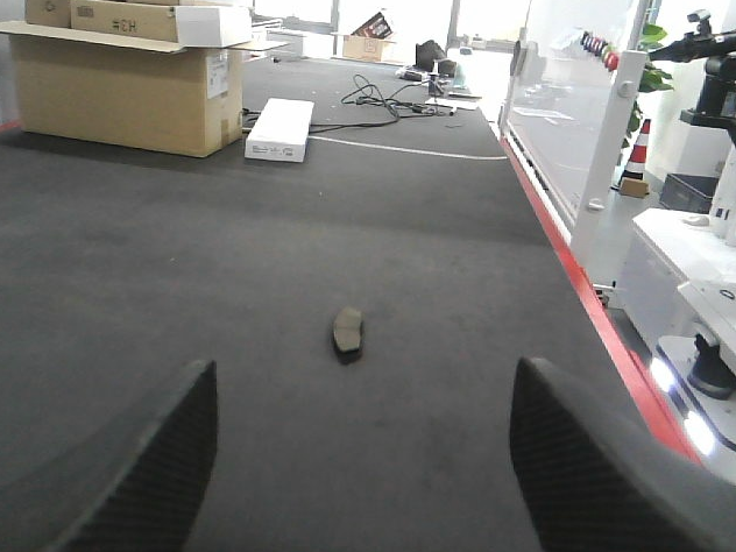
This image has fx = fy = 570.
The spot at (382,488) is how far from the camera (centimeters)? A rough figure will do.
50cm.
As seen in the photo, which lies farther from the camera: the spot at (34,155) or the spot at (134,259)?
The spot at (34,155).
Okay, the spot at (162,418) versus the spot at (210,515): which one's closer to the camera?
The spot at (162,418).
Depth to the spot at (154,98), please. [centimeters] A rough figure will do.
127cm.
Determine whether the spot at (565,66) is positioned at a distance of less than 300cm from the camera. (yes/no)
Yes.
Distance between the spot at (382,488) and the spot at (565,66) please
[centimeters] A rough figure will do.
117cm.
